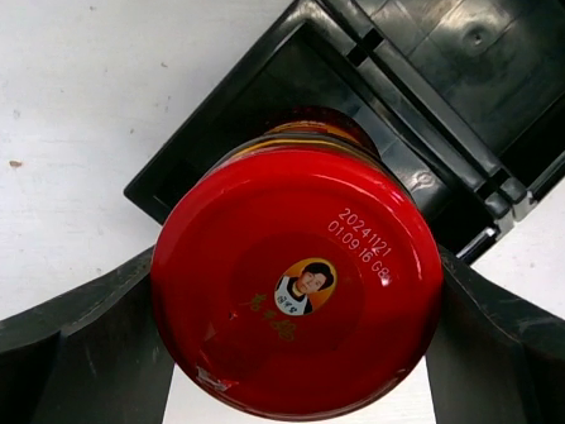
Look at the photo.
The red-lidded brown jar at [298, 284] to the surface at [264, 304], how far? Use mm.
9 mm
does the red-lidded brown jar at [298, 284] exceed 53 mm in distance from the camera
A. No
B. Yes
B
What's farther from the viewpoint: the surface at [445, 89] or the surface at [504, 172]?
A. the surface at [504, 172]
B. the surface at [445, 89]
B
Compute the depth of the surface at [264, 304] in camera coordinates.
A. 207 mm
B. 110 mm
B
Which one's further back, the surface at [229, 184] or the surface at [56, 106]?
A. the surface at [56, 106]
B. the surface at [229, 184]
A
Can you tell if the surface at [502, 130] is closer to the camera than the surface at [109, 327]?
A. No
B. Yes
A
The surface at [502, 130] and the surface at [109, 327]: distance?
A. 275 mm
B. 188 mm
C. 402 mm
A
Distance between the surface at [445, 89] and the surface at [504, 172] please
A. 84 mm
B. 128 mm
C. 35 mm
D. 54 mm
A
